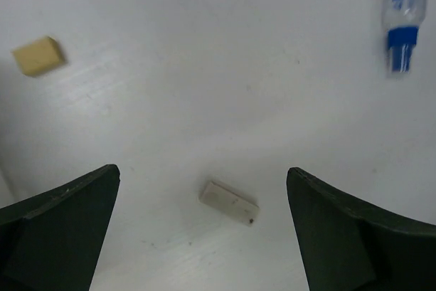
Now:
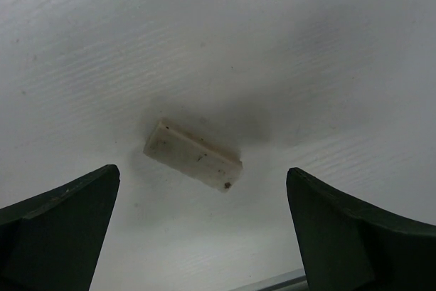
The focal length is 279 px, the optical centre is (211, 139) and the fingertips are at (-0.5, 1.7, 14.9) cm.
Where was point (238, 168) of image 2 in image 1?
[257, 208]
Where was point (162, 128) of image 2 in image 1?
[211, 184]
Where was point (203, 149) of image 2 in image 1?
[235, 196]
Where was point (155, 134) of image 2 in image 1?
[207, 188]
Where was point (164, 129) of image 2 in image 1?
[212, 185]
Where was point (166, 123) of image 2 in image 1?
[213, 182]
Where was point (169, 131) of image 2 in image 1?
[215, 186]
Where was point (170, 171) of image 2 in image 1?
[215, 212]
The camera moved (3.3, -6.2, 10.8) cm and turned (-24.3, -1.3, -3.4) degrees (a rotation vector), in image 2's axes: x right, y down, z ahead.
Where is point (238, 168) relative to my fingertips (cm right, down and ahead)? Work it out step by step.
Same point in image 1: (257, 208)
Lens distortion: small
Corrected for the turn = (257, 208) rotated by (24.3, 1.3, 3.4) degrees = (262, 91)
Shift in y = 91 - 168 = -77 px
Pixels from centre = 91 - 139 = -48 px
Depth = (focal length * move down - pixels from centre * move ahead) / shift = (279 * (-6.2) - (-48) * 10.8) / (-77) = (-1729.8 - (-518.4)) / (-77) = -1211.4 / (-77) = 15.7 cm
Right of the camera = (x - centre x) * depth / focal length = (238 - 211) * 15.7 / 279 = 1.5 cm
Down from the camera = (y - centre y) * depth / focal length = (168 - 139) * 15.7 / 279 = 1.6 cm
From the fingertips = (right, down, depth) - fingertips = (1.5, 1.6, 15.7) - (-0.5, 1.7, 14.9) = (2.0, -0.1, 0.8) cm
Between the fingers? maybe
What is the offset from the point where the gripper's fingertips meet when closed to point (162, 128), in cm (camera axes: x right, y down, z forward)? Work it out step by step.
Same point in image 1: (211, 184)
Lens distortion: small
Corrected for the turn = (211, 184) rotated by (24.3, 1.3, 3.4) degrees = (218, 64)
Shift in y = 64 - 128 = -64 px
Pixels from centre = 64 - 139 = -75 px
Depth = (focal length * move down - pixels from centre * move ahead) / shift = (279 * (-6.2) - (-75) * 10.8) / (-64) = (-1729.8 - (-810)) / (-64) = -919.8 / (-64) = 14.4 cm
Right of the camera = (x - centre x) * depth / focal length = (162 - 211) * 14.4 / 279 = -2.5 cm
Down from the camera = (y - centre y) * depth / focal length = (128 - 139) * 14.4 / 279 = -0.6 cm
From the fingertips = (right, down, depth) - fingertips = (-2.5, -0.6, 14.4) - (-0.5, 1.7, 14.9) = (-2.0, -2.3, -0.5) cm
Between the fingers? no
